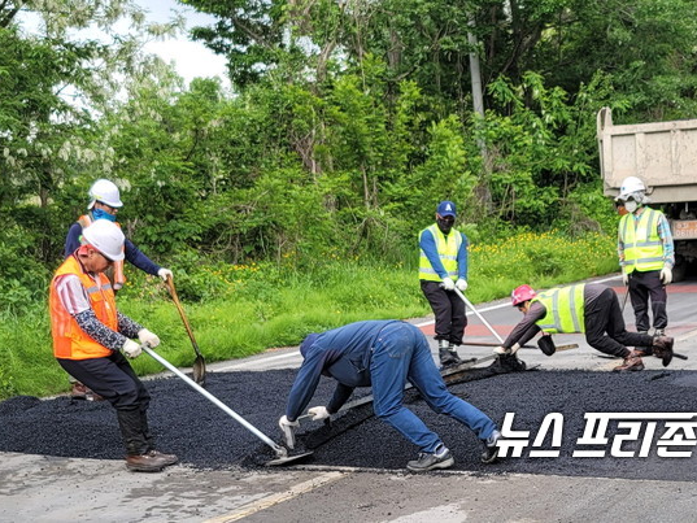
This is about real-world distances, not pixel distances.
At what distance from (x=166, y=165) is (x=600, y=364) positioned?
976 centimetres

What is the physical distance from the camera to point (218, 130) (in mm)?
19768

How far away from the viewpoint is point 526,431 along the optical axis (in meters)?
6.65

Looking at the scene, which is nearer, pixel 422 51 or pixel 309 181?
pixel 309 181

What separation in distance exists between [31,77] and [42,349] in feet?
17.2

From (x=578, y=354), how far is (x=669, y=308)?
3.61m

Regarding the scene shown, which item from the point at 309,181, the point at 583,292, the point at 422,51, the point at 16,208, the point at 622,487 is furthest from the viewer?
the point at 422,51

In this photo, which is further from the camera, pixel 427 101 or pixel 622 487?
pixel 427 101

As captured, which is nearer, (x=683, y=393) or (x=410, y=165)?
(x=683, y=393)

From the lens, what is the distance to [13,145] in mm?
13880

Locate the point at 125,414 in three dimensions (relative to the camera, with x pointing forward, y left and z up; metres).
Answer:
(6.66, 1.43, -0.98)

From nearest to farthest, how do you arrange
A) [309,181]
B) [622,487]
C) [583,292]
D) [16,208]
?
[622,487] → [583,292] → [16,208] → [309,181]

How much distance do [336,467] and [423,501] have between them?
98 cm

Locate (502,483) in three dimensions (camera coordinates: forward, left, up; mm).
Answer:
(5653, -842, -1210)

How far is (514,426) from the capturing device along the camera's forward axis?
267 inches

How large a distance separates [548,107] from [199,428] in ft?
66.0

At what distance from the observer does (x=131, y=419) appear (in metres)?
6.66

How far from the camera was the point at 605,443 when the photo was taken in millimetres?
6289

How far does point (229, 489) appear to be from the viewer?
234 inches

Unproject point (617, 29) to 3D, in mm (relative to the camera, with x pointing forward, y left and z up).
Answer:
(25525, -6622, 5727)

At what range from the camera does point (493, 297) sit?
1642 centimetres

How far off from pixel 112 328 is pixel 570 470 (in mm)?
3041

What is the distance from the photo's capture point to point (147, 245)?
17640 mm
